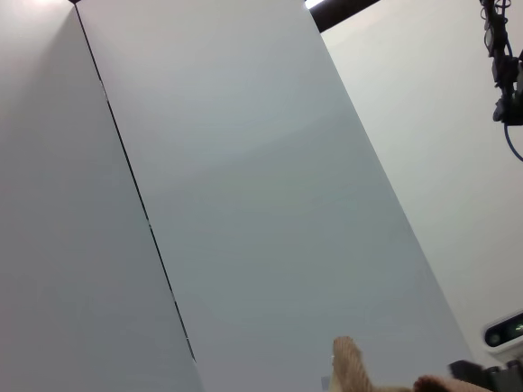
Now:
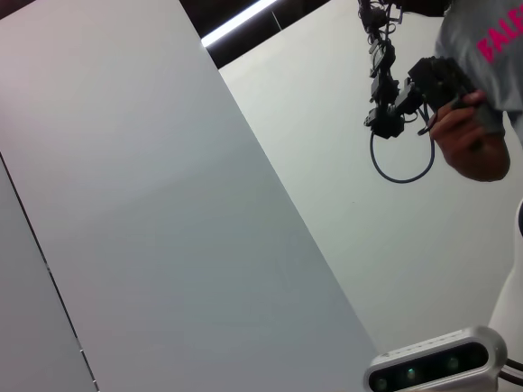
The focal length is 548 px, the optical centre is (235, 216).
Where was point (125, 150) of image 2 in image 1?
[226, 113]
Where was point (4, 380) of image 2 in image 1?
[107, 318]
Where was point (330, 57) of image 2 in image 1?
[440, 23]
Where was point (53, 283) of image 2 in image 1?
[152, 235]
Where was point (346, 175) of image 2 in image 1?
[446, 150]
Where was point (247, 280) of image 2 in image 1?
[336, 249]
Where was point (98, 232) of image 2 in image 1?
[195, 191]
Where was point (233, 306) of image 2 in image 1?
[319, 273]
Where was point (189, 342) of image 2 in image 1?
[274, 303]
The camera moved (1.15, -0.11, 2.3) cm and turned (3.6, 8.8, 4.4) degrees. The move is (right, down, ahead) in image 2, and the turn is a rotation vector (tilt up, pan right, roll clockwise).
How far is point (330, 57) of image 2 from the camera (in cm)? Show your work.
Same point in image 1: (440, 23)
Lens distortion: small
Corrected for the turn = (440, 23) rotated by (-3.6, -8.8, -4.4) degrees = (333, 57)
Disparity in x = 333 − 330 = 3 px, too small to triangulate
Estimated depth ≈ 257.5 cm
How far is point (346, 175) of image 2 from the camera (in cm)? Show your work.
Same point in image 1: (446, 150)
Lens distortion: small
Corrected for the turn = (446, 150) rotated by (-3.6, -8.8, -4.4) degrees = (349, 175)
Disparity in x = 349 − 346 = 3 px, too small to triangulate
Estimated depth ≈ 244.8 cm
